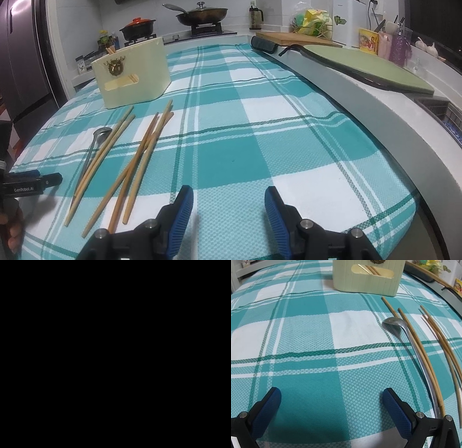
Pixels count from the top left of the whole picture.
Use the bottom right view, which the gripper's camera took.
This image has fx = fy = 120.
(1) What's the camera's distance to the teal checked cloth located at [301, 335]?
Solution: Roughly 5.8 in from the viewpoint.
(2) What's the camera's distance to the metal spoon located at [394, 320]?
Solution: Roughly 6.6 in from the viewpoint.
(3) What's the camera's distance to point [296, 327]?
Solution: Roughly 6.1 in from the viewpoint.
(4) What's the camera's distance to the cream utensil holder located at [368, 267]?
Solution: Roughly 7.8 in from the viewpoint.
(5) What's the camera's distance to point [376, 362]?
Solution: Roughly 5.3 in from the viewpoint.
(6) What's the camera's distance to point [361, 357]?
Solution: Roughly 5.4 in from the viewpoint.
